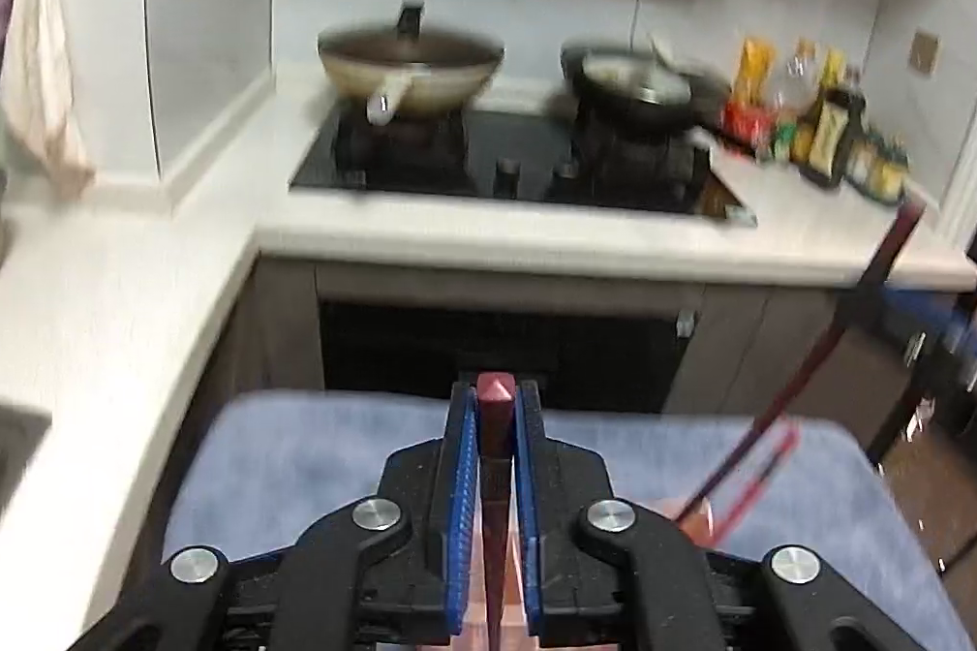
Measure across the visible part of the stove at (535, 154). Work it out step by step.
Real size ≈ 70.6 cm
Edges: (316, 139), (709, 166)
Size in the image = √((709 − 316)² + (166 − 139)²) = 394 px
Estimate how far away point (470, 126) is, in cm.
116.0
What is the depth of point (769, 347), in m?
0.97
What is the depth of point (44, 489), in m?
0.36
